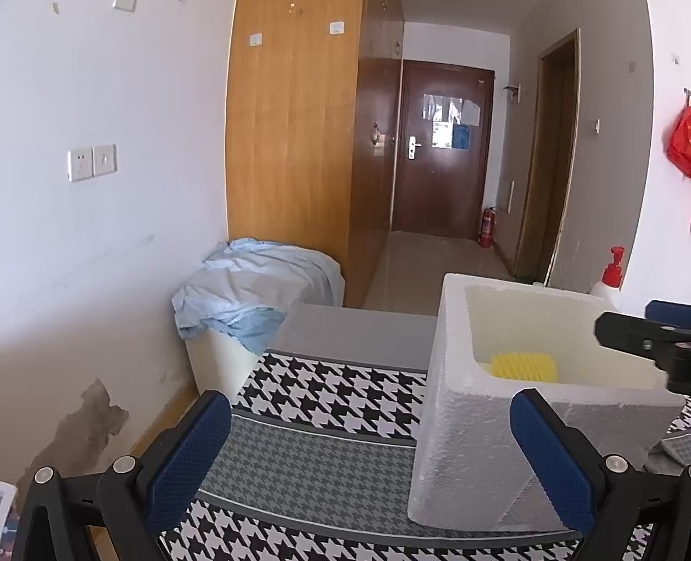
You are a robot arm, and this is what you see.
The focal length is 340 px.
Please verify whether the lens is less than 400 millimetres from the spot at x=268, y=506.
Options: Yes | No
Yes
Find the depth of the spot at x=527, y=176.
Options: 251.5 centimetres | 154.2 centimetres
251.5 centimetres
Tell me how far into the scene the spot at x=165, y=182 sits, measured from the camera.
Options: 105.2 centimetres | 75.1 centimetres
105.2 centimetres
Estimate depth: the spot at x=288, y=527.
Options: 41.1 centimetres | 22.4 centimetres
22.4 centimetres
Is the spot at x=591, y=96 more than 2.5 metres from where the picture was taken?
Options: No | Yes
No
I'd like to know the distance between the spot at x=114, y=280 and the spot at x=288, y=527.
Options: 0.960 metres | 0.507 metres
0.960 metres
